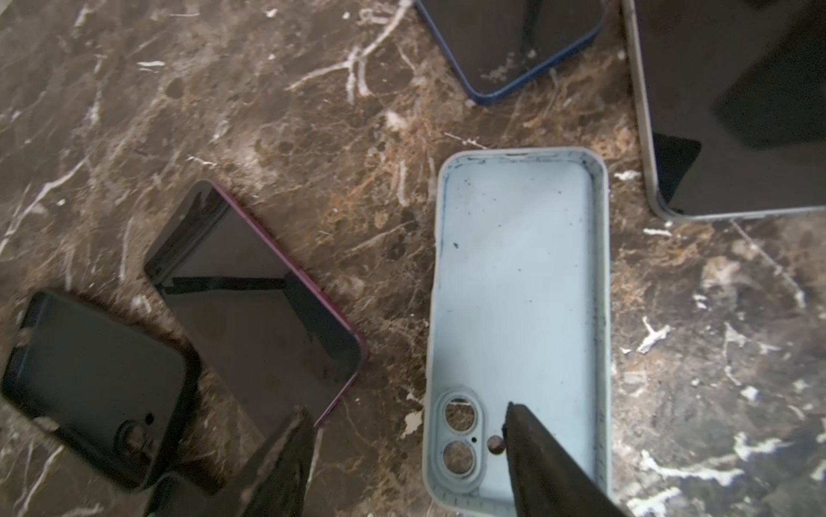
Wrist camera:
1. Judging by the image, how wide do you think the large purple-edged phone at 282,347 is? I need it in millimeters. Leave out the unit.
75
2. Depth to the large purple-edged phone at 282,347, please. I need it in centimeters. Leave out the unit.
15.3
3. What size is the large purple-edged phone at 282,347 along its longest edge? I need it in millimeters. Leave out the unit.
145
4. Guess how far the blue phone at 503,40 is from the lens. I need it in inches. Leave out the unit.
5.8
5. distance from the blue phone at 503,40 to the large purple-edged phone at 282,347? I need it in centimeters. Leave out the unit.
18.7
